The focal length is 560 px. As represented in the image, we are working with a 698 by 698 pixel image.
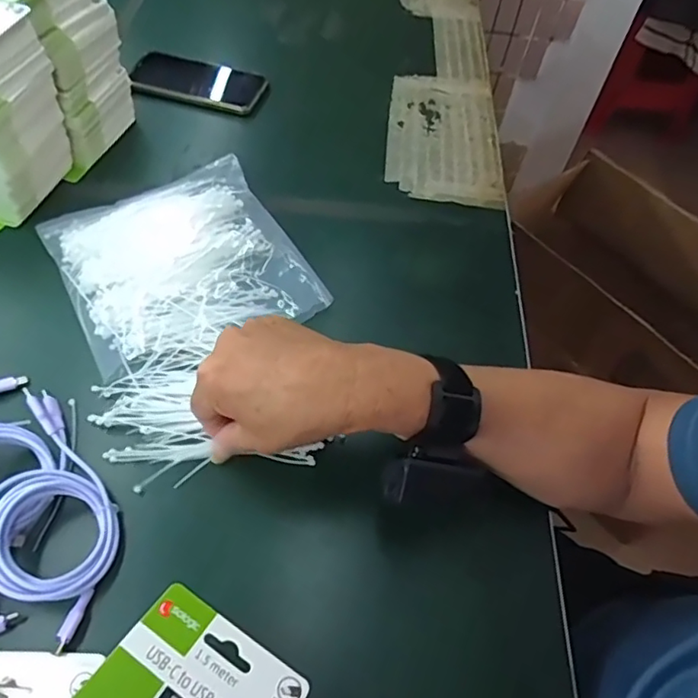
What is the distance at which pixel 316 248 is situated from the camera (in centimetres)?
53.7

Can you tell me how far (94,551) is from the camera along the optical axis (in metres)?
0.37

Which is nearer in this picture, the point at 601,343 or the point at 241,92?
the point at 241,92

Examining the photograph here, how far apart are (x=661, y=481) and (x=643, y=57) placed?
1.60 m

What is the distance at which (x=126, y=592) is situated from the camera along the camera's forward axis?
1.245 ft

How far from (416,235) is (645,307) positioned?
2.613 ft

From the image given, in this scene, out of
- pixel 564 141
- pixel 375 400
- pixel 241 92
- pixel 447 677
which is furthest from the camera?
pixel 564 141

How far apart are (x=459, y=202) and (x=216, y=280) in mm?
275

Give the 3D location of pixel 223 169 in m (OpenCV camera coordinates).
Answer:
(-0.130, -0.185, 0.580)

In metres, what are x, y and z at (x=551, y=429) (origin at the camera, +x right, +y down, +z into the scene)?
(0.133, 0.053, 0.369)

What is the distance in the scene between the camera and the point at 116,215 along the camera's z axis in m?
0.54

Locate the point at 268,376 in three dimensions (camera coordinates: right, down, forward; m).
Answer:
(-0.049, 0.017, 0.343)

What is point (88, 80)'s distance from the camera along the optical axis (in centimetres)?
56.0

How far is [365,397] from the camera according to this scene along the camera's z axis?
337 millimetres

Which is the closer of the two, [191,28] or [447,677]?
[447,677]

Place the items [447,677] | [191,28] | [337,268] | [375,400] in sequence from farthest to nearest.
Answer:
[191,28] → [337,268] → [447,677] → [375,400]

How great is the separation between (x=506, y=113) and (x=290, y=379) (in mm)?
1473

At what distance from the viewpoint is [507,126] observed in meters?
1.59

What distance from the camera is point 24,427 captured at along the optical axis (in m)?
0.42

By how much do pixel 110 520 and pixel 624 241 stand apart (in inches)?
42.44

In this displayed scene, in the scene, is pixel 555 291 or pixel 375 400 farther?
pixel 555 291

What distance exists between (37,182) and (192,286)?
0.22m

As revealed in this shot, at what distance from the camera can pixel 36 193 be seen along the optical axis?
564 millimetres
